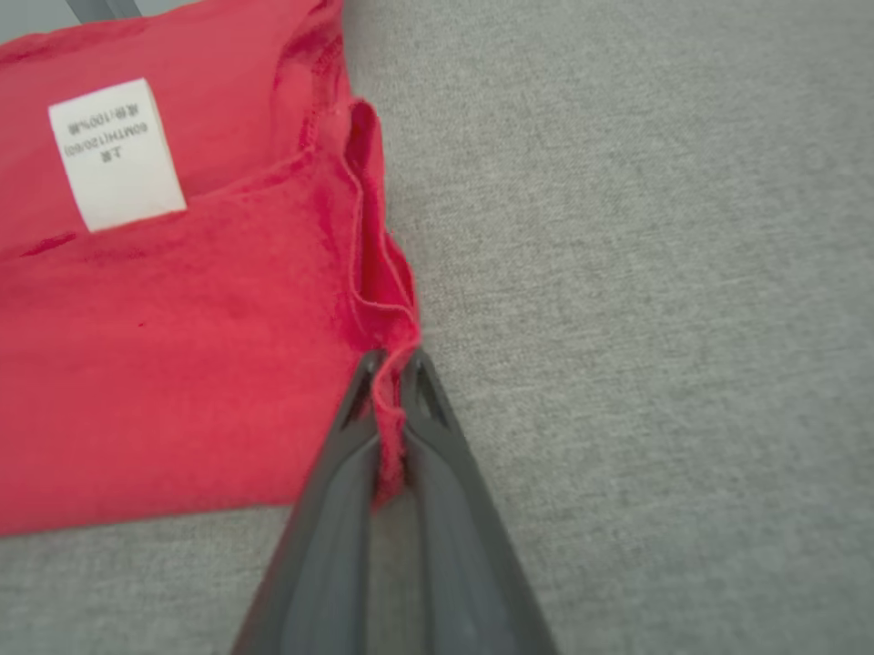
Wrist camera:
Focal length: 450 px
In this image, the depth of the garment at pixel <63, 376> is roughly 10.6 centimetres.
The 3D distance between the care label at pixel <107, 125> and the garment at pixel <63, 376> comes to 6.2 centimetres.
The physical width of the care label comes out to 2.6 centimetres.
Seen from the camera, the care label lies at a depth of 10.9 centimetres.
